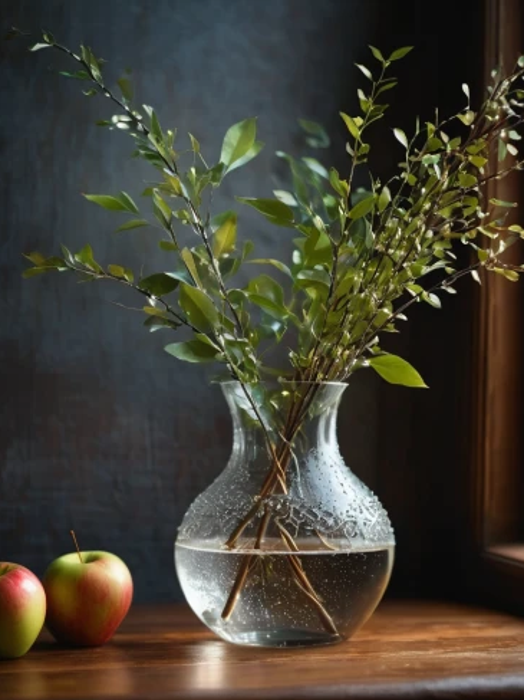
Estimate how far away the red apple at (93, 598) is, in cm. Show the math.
Endpoints: (87, 550), (87, 646)
Physical span ~ 11.7 cm
Apparent span = 646 - 550 = 96 px
Focal length ~ 1050 px
Distance from the camera = focal length * physical span / apparent span = 1050 * 11.7 / 96 = 128.0 cm
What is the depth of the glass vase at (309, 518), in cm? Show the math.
Endpoints: (292, 382), (292, 646)
Physical span ~ 31.8 cm
Apparent span = 646 - 382 = 264 px
Distance from the camera = focal length * physical span / apparent span = 1050 * 31.8 / 264 = 126.5 cm
